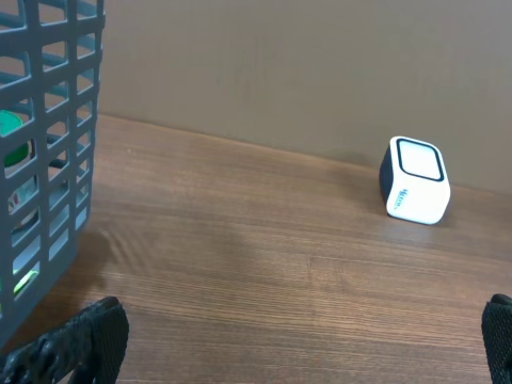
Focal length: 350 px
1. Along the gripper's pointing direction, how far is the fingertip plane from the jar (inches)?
Along where the gripper points, the separation between its tips and the jar is 3.9 in.
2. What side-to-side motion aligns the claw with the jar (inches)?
For the fingers to line up with the jar, the hand should shift 6.2 in left.
